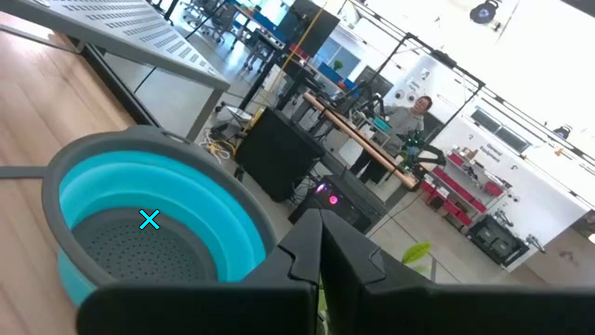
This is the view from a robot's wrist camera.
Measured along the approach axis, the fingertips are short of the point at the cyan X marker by 17.6 centimeters.
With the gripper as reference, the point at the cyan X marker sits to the left.
